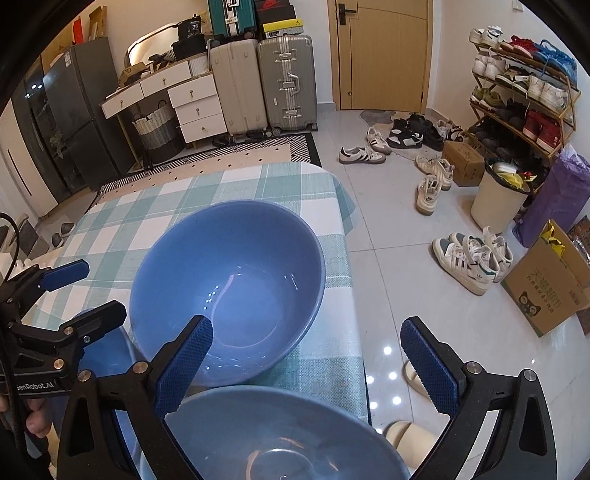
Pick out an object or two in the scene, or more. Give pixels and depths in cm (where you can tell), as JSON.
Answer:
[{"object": "white bin", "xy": [495, 196], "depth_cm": 82.0}, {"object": "cardboard box", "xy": [552, 295]}]

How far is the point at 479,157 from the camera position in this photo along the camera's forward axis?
3.695ft

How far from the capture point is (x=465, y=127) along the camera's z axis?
1.535 m

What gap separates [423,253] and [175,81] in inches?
80.99

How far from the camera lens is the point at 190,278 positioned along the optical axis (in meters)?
0.240

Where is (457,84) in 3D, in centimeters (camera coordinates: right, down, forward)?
(153.4, -155.2, 144.0)

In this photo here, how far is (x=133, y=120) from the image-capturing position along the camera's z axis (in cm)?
155.0

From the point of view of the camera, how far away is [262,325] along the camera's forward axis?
232 mm

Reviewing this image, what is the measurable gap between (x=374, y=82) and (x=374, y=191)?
1680 mm

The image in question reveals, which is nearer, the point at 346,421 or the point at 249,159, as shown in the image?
the point at 346,421

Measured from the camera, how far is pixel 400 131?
5.218 ft

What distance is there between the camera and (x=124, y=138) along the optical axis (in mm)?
1776

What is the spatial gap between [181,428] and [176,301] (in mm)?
137

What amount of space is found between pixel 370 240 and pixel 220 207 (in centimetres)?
86.4

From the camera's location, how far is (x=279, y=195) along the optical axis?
405 mm

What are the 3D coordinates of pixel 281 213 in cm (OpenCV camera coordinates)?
(-1.3, -2.6, 22.8)

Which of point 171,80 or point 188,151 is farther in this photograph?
point 188,151
